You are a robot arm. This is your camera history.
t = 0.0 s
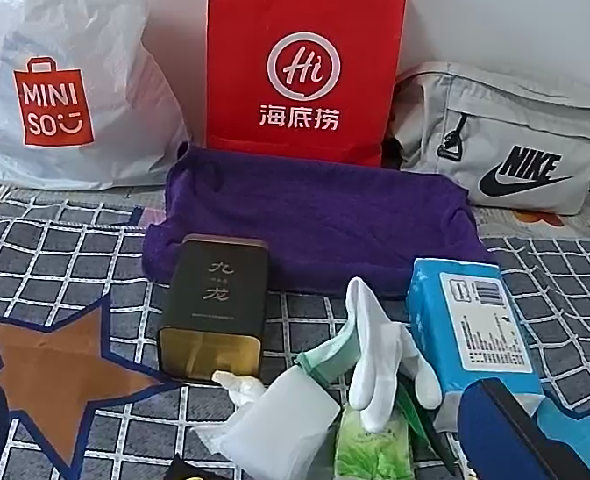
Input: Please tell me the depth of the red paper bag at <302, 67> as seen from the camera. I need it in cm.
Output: Looks like 60.6 centimetres.
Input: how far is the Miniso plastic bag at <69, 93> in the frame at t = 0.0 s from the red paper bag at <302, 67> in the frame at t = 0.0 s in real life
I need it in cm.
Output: roughly 26.5 centimetres
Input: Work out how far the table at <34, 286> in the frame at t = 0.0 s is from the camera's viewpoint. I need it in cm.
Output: Somewhere near 47.6 centimetres.
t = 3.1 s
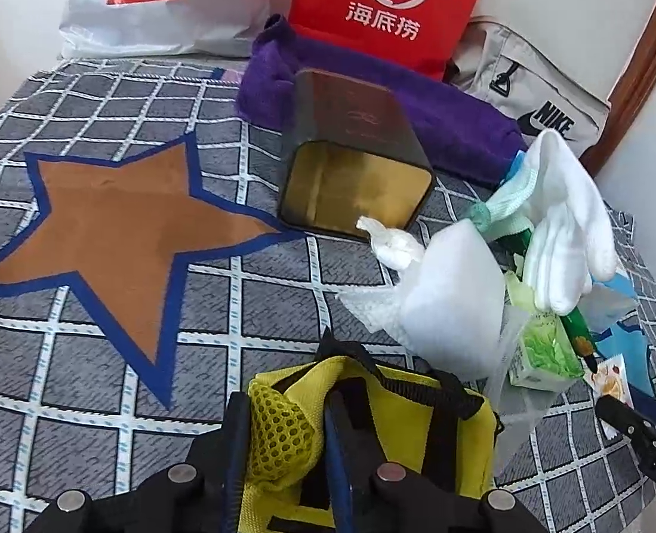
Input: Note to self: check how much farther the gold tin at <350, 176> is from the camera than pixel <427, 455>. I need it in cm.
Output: Roughly 6.8 centimetres.
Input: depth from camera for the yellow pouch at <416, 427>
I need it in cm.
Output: I'd say 12.6 centimetres.
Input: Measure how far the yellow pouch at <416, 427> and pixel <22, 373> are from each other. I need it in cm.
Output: Best guess: 16.3 centimetres.
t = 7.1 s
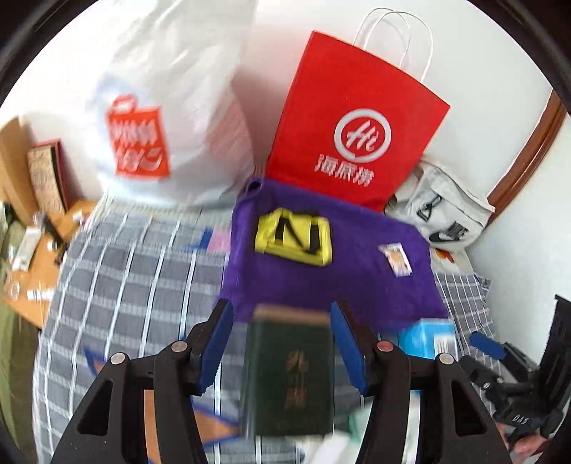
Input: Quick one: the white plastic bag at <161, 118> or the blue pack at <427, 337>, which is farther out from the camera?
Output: Probably the blue pack.
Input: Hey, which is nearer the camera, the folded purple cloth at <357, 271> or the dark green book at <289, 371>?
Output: Going with the dark green book.
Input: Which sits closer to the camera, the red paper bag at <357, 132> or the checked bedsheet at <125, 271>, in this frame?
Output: It looks like the checked bedsheet is nearer.
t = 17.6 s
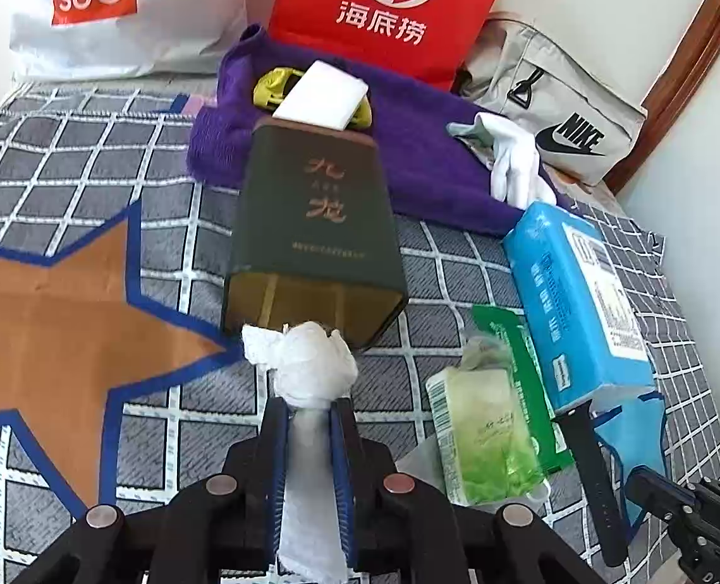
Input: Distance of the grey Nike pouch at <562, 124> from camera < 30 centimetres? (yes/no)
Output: no
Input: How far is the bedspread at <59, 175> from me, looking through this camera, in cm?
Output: Around 20.2 centimetres.
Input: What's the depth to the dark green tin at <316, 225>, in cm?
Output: The dark green tin at <316, 225> sits about 16.8 centimetres away.
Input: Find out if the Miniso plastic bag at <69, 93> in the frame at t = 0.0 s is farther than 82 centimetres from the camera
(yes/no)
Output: no
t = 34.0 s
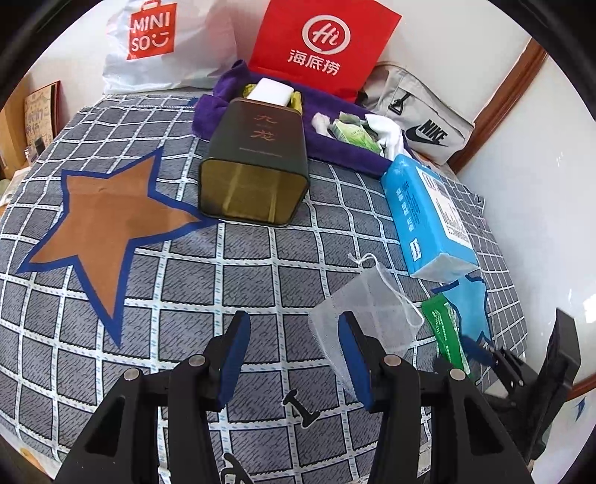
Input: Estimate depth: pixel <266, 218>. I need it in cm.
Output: Roughly 18.9 centimetres from the viewpoint.
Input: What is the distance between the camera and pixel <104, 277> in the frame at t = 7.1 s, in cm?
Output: The depth is 20.3 centimetres.
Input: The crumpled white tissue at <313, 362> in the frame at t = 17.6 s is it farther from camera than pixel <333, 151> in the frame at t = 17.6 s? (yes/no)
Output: no
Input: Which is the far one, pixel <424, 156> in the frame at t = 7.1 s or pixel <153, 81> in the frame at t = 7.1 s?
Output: The farther one is pixel <424, 156> in the frame at t = 7.1 s.
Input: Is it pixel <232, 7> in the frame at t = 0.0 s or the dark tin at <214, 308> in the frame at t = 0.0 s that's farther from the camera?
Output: Pixel <232, 7> in the frame at t = 0.0 s is deeper.
